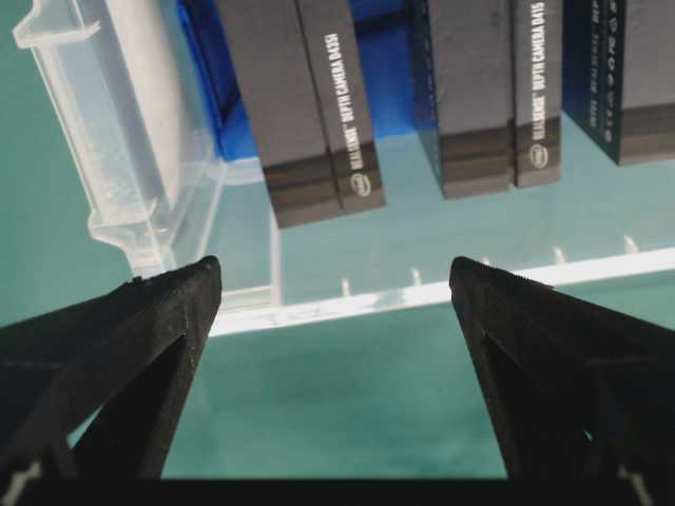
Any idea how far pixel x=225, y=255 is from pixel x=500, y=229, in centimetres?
12.8

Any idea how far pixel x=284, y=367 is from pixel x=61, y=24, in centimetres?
32.9

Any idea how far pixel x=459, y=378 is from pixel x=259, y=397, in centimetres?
15.4

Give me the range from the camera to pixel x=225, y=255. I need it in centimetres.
31.7

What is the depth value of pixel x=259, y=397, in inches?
20.4

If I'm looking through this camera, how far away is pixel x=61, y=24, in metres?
0.225

